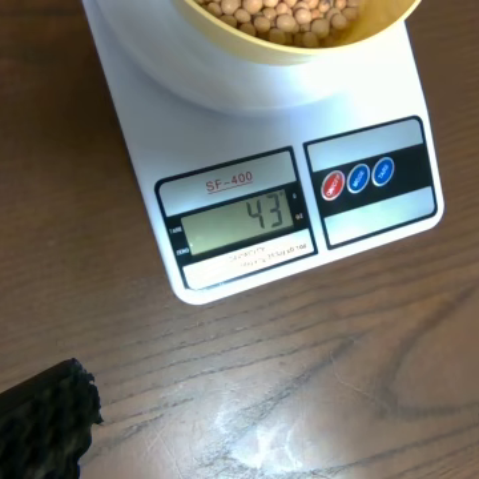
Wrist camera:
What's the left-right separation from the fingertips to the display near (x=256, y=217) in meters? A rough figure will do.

0.02 metres left

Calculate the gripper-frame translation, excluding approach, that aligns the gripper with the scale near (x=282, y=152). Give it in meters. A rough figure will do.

0.00 metres left, 0.02 metres up

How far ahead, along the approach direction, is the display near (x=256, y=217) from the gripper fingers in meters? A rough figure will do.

About 0.12 metres

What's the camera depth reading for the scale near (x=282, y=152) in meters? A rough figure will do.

About 0.21 metres

